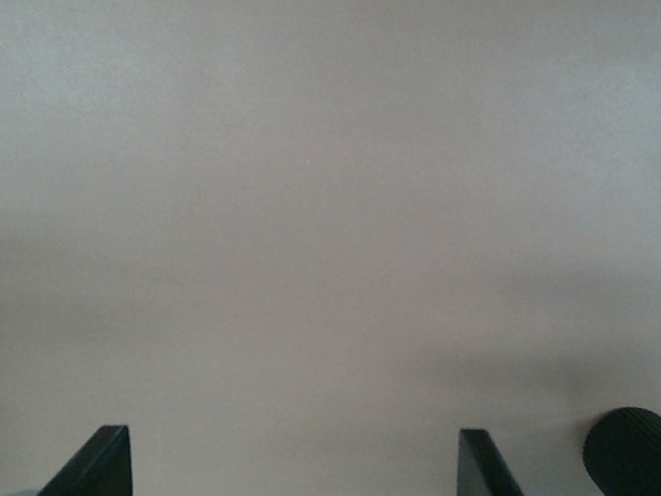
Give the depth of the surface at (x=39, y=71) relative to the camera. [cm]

51.1 cm.

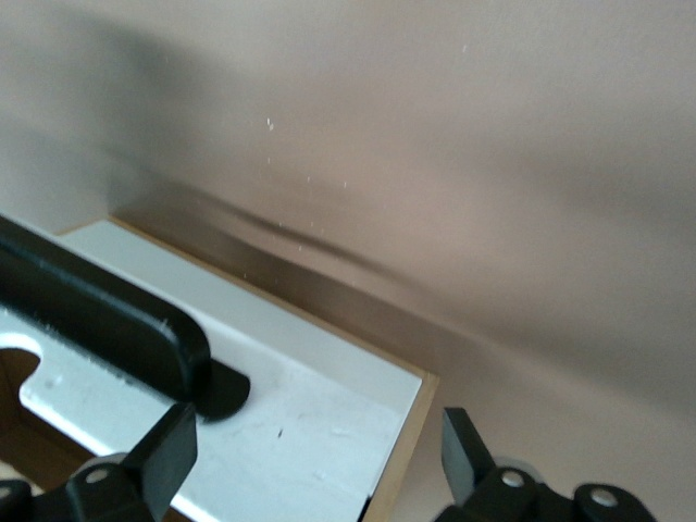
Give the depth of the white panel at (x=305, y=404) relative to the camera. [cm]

25.8 cm.

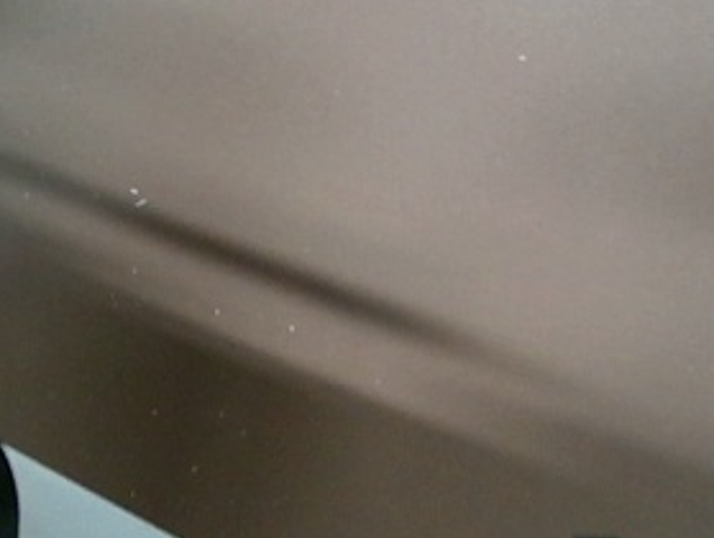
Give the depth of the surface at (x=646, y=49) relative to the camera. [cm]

22.8 cm.

